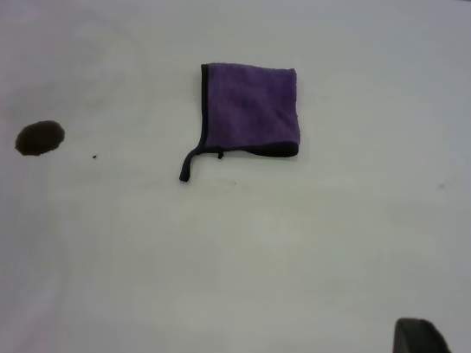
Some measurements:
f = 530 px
Prompt: Jaw opening for the coffee stain @ (x=40, y=137), in mm?
Response: roughly 52 mm

Prompt: How far away does the purple rag @ (x=249, y=110) sit from the point where this was shot, in mm?
Response: roughly 593 mm

